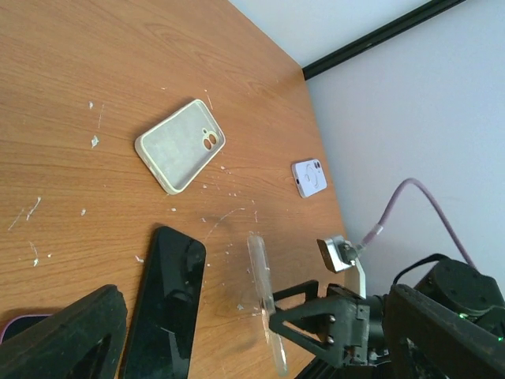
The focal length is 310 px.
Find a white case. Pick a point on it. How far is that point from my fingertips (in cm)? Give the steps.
Where the fingertips would meet: pixel (254, 303), depth ~ 9.5 cm
White case: pixel (172, 149), depth ~ 37.1 cm
Forward = object depth - fingertip depth = 37.1 - 9.5 = 27.6 cm
Right of the fingertips ~ -9.5 cm
Down from the fingertips ~ -8.4 cm
Straight-line distance = sqrt(forward**2 + right**2 + down**2) = sqrt(27.6**2 + (-9.5)**2 + (-8.4)**2) = 30.4 cm
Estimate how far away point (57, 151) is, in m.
0.26
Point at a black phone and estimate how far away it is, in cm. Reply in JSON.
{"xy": [158, 347], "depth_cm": 28.3}
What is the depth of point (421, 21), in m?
0.80
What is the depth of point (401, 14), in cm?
80.9
